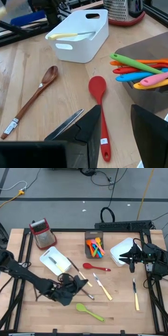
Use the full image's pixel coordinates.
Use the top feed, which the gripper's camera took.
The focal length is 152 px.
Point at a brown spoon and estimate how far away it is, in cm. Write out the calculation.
Location: (35, 95)
Endpoints: (7, 136), (57, 66)
Size in pixels = √((57 − 7)² + (136 − 66)²) = 86 px
Actual size ≈ 21.5 cm
Depth = focal length × actual size ÷ size in pixels = 152 × 21.5 ÷ 86 = 38.0 cm
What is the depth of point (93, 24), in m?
0.551
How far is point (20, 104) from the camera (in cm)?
39.1
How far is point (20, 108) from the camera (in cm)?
38.3
